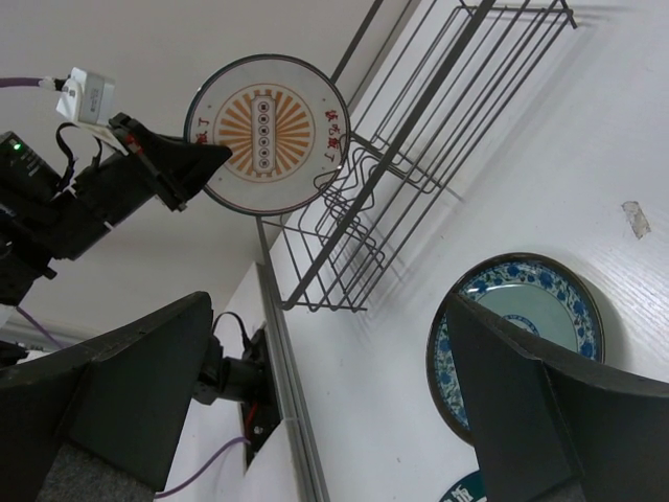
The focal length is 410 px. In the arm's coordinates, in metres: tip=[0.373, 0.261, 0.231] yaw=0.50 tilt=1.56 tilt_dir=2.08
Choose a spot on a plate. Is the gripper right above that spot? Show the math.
Plate: at (268, 107)
Where the gripper would land: (608, 416)
Offset right in the image ~ -0.157 m
Offset up in the image ~ 0.345 m
Image right, in the arm's axes = (cos(yaw), sin(yaw)) = (cos(0.50), sin(0.50)) = (0.878, 0.479)
Image up, in the arm's axes = (-sin(yaw), cos(yaw)) = (-0.479, 0.878)
Move = offset right * image right + offset up * image up = -0.157 * (0.878, 0.479) + 0.345 * (-0.479, 0.878) = (-0.303, 0.228) m
Goal = tip + move = (0.373, 0.261) + (-0.303, 0.228) = (0.070, 0.489) m
Length of the move = sqrt((-0.303)**2 + 0.228**2) = 0.379 m
Lined up (within 0.02 m)? 0.379 >= 0.02, so no
